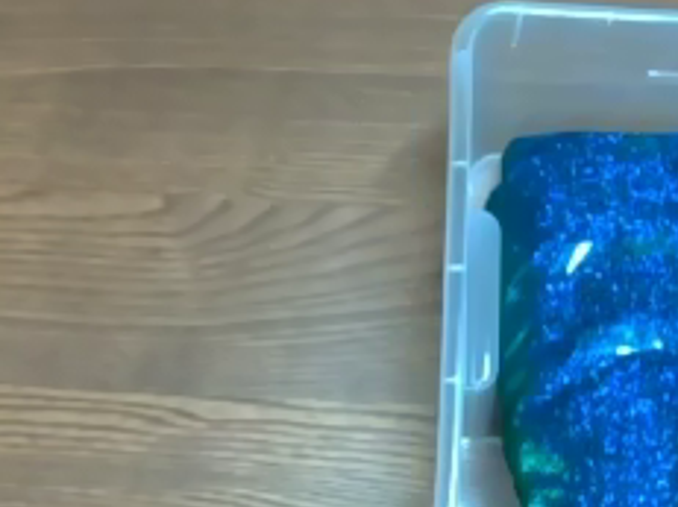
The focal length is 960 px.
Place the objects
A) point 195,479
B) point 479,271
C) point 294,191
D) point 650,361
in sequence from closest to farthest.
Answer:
1. point 650,361
2. point 479,271
3. point 195,479
4. point 294,191

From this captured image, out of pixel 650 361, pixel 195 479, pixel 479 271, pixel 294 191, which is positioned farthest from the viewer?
pixel 294 191

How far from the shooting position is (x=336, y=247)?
0.566m

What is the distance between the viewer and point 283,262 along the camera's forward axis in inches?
22.23

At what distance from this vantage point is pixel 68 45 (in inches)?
24.63

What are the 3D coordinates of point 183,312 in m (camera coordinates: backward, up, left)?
(-0.556, -0.035, 0.090)

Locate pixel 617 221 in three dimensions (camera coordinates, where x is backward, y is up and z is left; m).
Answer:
(-0.444, 0.015, -0.130)

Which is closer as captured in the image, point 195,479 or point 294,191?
point 195,479

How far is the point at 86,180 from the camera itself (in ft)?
1.935

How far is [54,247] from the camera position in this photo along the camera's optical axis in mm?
574

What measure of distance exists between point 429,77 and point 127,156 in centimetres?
19.4

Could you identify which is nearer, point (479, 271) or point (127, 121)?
point (479, 271)

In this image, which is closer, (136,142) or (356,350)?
(356,350)

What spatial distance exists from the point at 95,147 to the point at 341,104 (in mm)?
154

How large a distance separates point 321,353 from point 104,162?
0.595ft

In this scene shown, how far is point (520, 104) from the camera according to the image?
1.695 feet

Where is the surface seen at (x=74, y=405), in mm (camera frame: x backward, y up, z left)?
(-538, -87, 149)

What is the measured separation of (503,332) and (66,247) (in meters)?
0.276

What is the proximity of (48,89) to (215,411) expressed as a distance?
23.7 centimetres

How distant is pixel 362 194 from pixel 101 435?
20.6cm

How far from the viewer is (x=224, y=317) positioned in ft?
1.815

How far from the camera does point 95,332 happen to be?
55.4 cm

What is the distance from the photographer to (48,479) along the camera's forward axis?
0.524 metres
